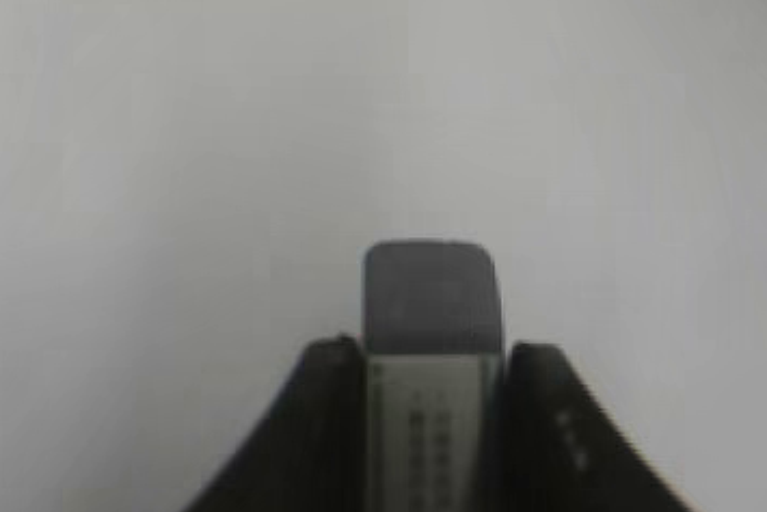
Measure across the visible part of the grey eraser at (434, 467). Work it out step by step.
Physical span ≈ 1.2 cm
Endpoints: (366, 467), (487, 467)
Apparent span = 487 - 366 = 121 px
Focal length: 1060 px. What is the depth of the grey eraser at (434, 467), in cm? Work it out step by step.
Depth = focal length * physical span / apparent span = 1060 * 1.2 / 121 = 10.5 cm
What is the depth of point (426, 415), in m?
0.105
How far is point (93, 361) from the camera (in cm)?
22.2
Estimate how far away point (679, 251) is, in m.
0.270
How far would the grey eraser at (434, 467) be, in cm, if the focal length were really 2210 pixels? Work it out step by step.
Depth = focal length * physical span / apparent span = 2210 * 1.2 / 121 = 21.9 cm
